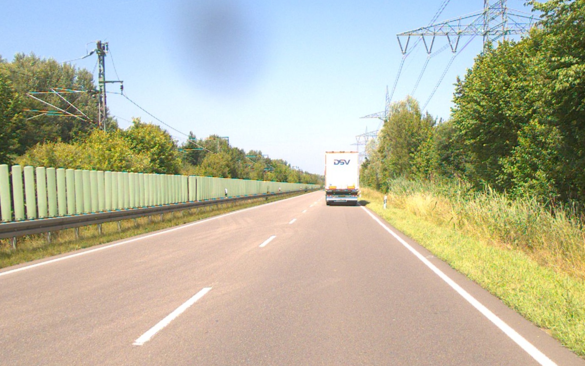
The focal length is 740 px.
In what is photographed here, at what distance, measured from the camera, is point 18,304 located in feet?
32.4

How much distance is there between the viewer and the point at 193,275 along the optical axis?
12.8 meters

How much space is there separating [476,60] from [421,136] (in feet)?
124

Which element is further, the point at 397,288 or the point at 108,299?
the point at 397,288

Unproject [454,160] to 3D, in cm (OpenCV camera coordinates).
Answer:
(1034, -141, 4655)

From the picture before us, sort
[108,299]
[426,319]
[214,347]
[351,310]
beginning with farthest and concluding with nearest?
[108,299]
[351,310]
[426,319]
[214,347]

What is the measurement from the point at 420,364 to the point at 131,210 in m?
19.9

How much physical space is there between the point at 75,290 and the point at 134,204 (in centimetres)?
1598

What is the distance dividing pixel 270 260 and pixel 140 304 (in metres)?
5.84

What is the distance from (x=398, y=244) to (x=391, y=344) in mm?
12379

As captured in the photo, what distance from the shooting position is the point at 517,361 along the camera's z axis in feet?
20.9

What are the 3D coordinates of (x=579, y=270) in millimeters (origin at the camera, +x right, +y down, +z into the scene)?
(4821, 1397, 12099)

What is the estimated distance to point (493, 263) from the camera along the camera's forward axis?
13.1 m

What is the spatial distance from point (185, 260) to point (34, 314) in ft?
20.8

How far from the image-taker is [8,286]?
1172 cm

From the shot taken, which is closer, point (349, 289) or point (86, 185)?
point (349, 289)

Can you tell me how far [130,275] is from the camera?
42.6 ft

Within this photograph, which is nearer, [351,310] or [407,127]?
[351,310]

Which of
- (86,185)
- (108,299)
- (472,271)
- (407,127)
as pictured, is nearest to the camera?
(108,299)

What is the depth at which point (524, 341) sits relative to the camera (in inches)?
288

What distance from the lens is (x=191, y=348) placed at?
7.10 meters

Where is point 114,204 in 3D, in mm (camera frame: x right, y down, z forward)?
(-5799, 686, 24743)

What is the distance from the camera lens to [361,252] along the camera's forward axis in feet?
56.5
